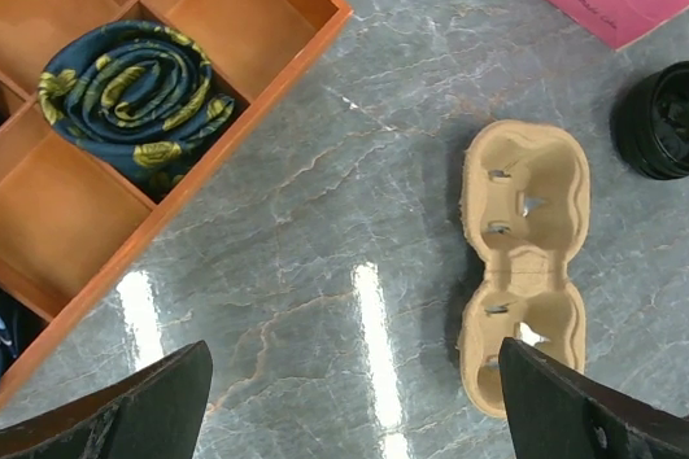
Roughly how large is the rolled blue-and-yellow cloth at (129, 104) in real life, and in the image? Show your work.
Real size ≈ 8.1 cm
Edge pixels: (87, 151), (189, 39)
Size in pixels = √((189 − 87)² + (151 − 39)²) = 151 px
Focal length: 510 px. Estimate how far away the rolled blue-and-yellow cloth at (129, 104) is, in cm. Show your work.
Depth = focal length × real size / size in pixels = 510 × 8.1 / 151 = 27.4 cm
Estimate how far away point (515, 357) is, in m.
0.14
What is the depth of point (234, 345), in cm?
35.5
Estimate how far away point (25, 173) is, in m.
0.31
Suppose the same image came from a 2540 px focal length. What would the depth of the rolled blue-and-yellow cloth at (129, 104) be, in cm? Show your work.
Depth = focal length × real size / size in pixels = 2540 × 8.1 / 151 = 136.3 cm
